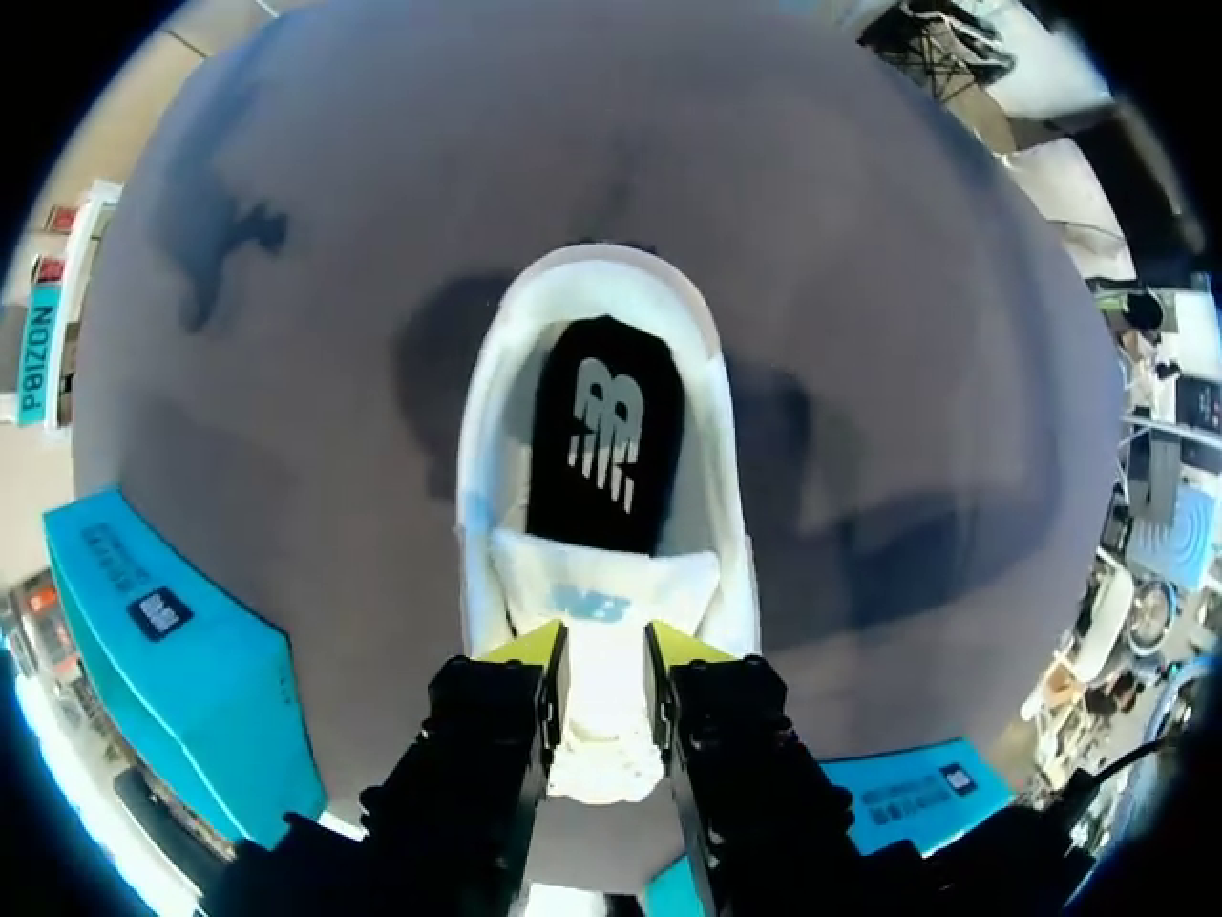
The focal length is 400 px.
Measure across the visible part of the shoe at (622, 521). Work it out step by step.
Real size ≈ 8.8 cm
Edges: (459, 534), (741, 513)
Apparent size = √((741 - 459)² + (534 - 513)²) = 283 px
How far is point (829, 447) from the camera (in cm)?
20.8
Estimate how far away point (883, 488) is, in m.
0.213
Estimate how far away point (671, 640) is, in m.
0.092
